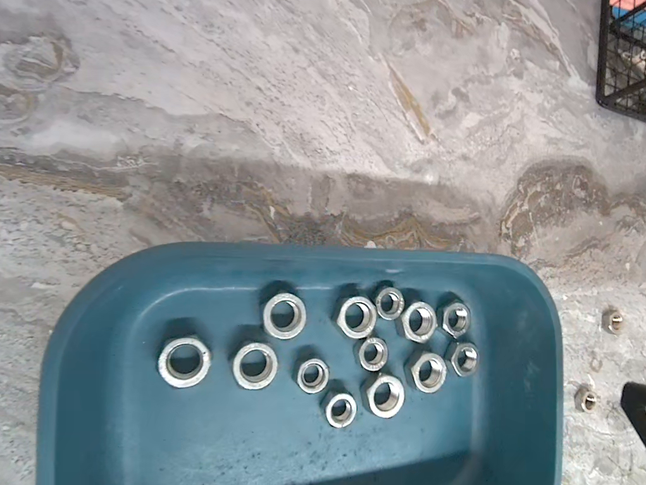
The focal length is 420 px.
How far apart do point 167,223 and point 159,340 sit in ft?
0.18

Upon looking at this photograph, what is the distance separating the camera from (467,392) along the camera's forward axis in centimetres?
27.3

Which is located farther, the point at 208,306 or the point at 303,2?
the point at 303,2

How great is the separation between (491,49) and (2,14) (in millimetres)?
275

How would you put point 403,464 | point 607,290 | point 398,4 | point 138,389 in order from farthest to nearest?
point 607,290 → point 398,4 → point 403,464 → point 138,389

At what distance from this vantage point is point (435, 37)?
0.28m

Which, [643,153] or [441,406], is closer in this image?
[441,406]

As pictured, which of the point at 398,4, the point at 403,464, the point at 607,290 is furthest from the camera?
the point at 607,290

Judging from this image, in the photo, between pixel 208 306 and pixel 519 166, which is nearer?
pixel 208 306

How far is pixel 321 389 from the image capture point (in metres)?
0.25

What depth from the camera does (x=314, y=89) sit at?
262 millimetres

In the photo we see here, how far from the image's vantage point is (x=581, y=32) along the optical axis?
321 mm

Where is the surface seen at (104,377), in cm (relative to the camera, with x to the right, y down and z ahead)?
(-9.8, 5.9, 21.2)

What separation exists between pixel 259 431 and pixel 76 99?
0.596 ft

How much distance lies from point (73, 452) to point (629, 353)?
1.250 ft

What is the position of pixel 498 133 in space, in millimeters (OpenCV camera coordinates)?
(128, -73, 294)

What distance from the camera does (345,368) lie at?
0.835ft

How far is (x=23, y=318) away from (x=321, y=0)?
22.1cm

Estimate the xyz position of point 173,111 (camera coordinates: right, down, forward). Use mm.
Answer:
(-74, -63, 243)

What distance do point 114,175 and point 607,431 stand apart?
1.265ft

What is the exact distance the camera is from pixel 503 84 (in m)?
0.30

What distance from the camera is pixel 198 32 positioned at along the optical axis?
9.76 inches

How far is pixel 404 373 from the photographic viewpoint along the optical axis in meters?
0.26
